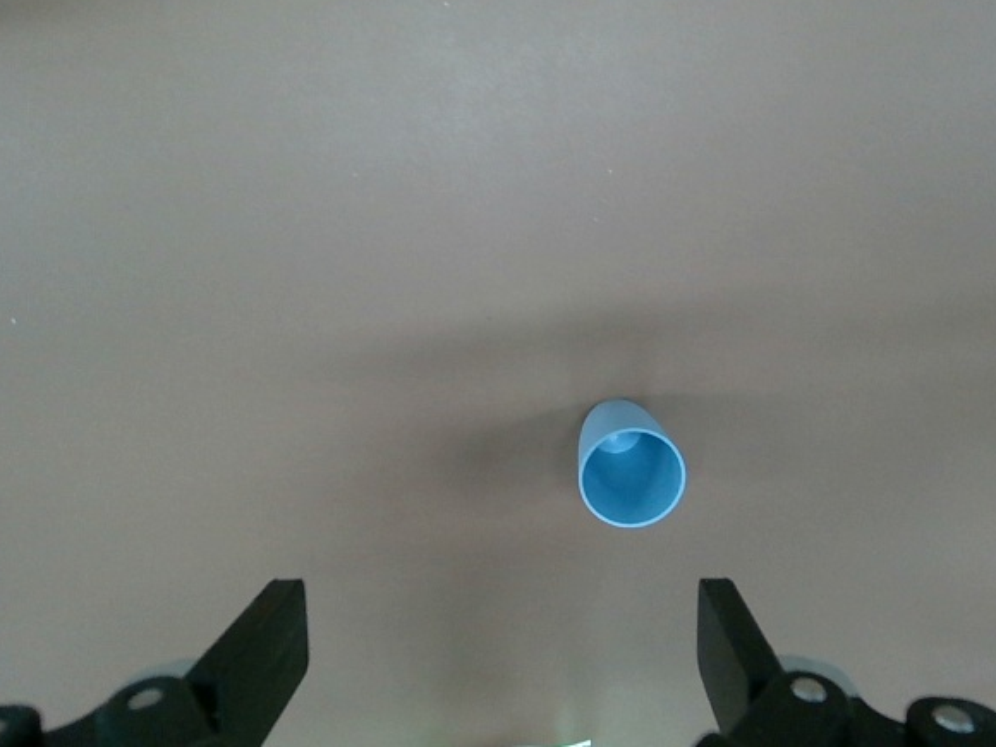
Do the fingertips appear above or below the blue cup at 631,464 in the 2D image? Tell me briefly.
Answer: In the 2D image, the fingertips are below the blue cup at 631,464.
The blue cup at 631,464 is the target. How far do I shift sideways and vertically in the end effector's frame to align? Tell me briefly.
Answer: The gripper should go 8.2 cm right and 7.7 cm down.
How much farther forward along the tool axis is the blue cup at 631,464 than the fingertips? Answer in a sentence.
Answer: Only counting the approach direction, the blue cup at 631,464 is forward of the fingertip plane by 40.0 cm.
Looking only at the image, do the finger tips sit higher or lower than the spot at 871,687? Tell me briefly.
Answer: In the image, the finger tips appear higher than the spot at 871,687.
